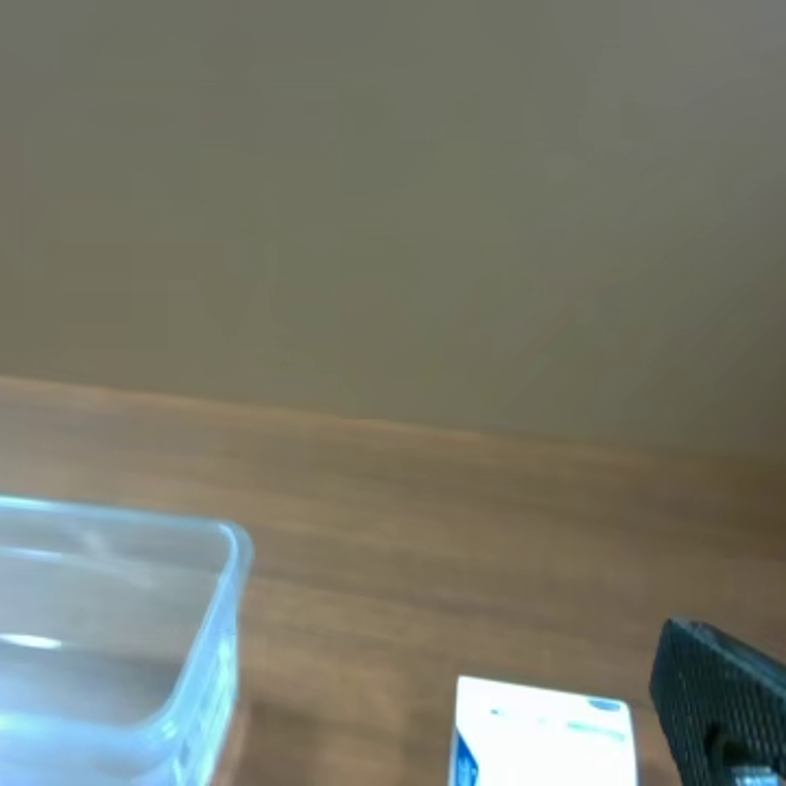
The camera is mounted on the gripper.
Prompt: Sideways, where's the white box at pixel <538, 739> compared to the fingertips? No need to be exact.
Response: 9 centimeters right.

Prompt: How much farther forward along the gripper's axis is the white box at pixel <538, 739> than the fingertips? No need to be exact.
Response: 15 centimeters.

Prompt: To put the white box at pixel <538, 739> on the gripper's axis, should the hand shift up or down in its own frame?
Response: Down.

